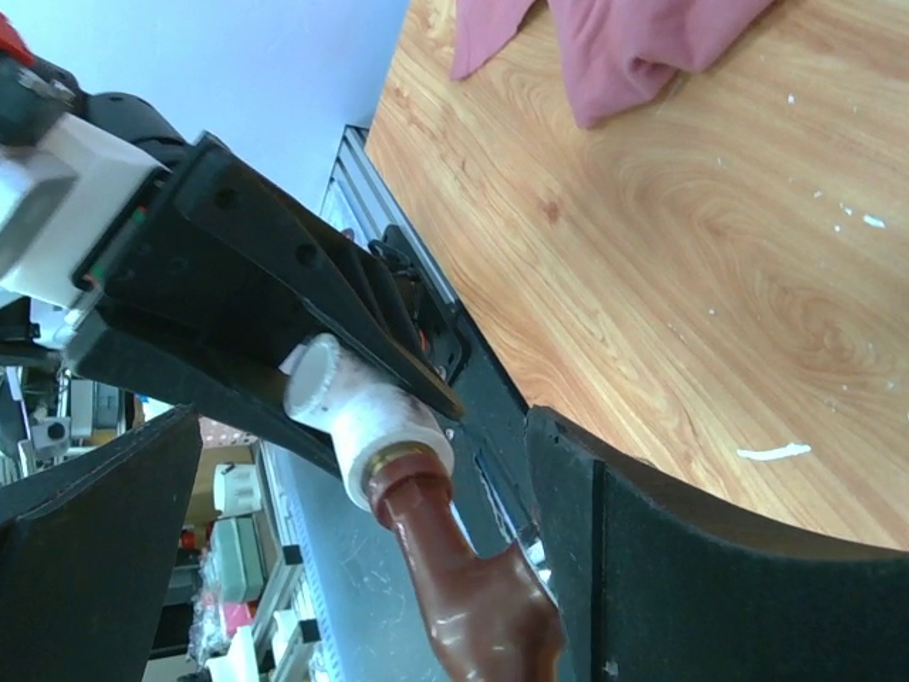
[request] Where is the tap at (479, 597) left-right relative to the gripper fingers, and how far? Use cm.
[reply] right by 3.1
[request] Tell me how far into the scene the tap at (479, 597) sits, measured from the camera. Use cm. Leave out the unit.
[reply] 16.1
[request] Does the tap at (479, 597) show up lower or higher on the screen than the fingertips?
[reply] lower
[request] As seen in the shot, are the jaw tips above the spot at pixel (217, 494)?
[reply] yes
